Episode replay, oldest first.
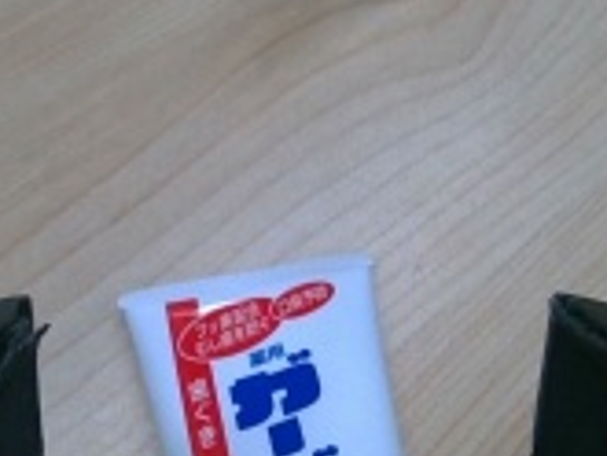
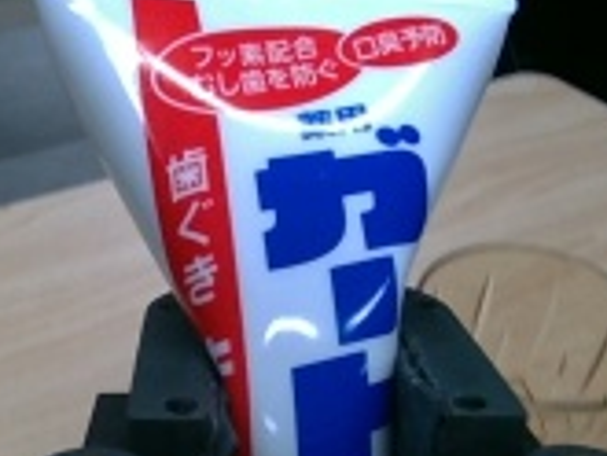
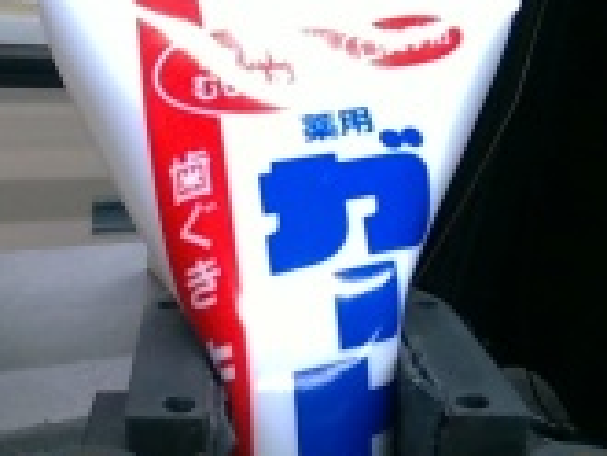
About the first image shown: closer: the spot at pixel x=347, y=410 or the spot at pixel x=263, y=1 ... the spot at pixel x=347, y=410
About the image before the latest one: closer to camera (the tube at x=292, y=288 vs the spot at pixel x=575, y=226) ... the tube at x=292, y=288
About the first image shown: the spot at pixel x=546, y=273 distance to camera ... 20.8 cm
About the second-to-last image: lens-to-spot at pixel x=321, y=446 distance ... 8.5 cm
